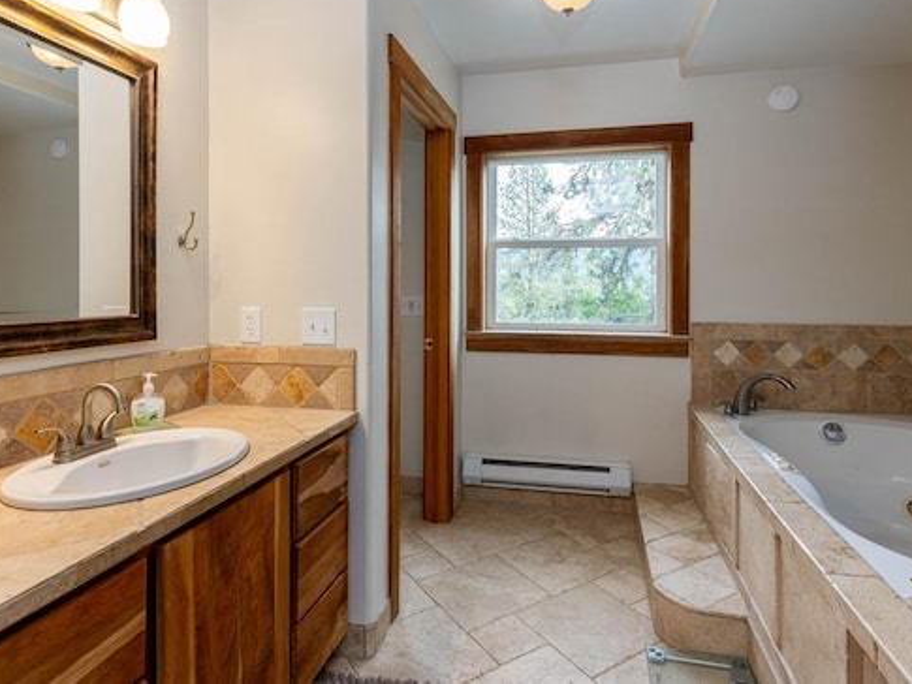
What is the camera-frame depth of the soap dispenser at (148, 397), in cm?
151.7
